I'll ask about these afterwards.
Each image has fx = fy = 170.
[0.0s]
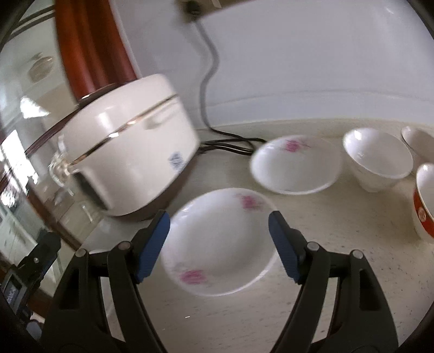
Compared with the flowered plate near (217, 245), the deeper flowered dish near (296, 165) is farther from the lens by 2.2 inches.
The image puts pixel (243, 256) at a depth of 6.5 inches.
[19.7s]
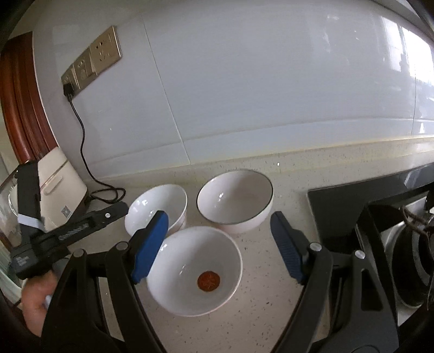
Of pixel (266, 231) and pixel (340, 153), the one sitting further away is pixel (340, 153).
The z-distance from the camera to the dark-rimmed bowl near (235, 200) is 11.0 inches.
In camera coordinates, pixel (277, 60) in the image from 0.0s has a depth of 9.3 inches.
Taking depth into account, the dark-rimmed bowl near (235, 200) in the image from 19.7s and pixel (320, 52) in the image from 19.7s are 11.2 inches apart.
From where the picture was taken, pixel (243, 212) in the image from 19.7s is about 10.1 inches away.
